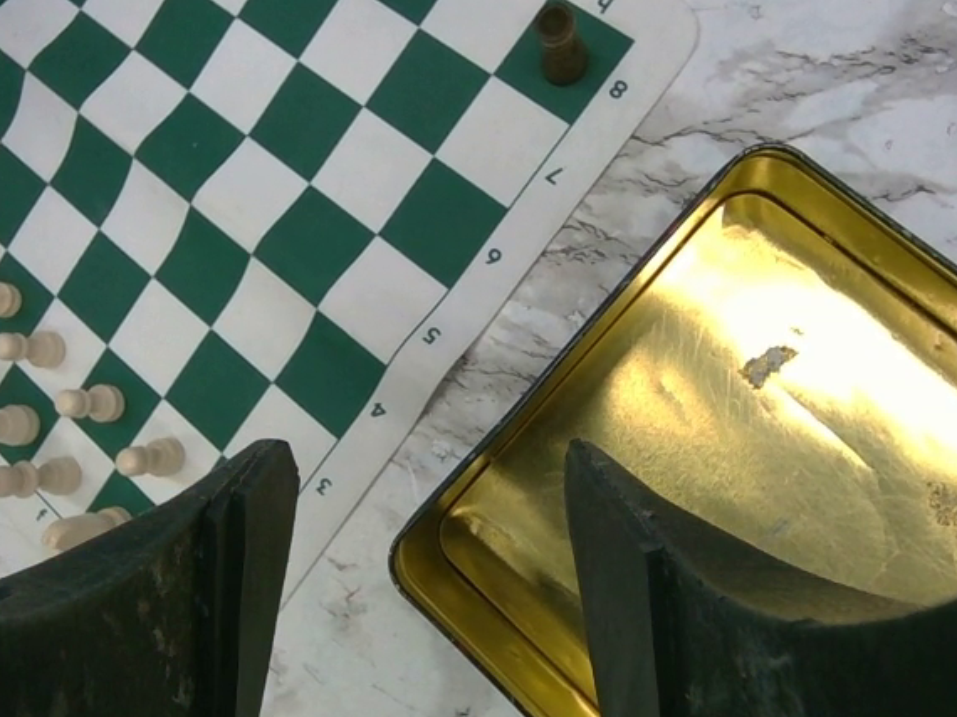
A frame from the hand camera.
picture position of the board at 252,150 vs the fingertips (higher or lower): higher
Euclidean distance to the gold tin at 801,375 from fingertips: 14.9 centimeters
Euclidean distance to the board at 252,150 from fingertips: 20.0 centimeters
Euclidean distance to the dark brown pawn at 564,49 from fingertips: 16.0 centimeters
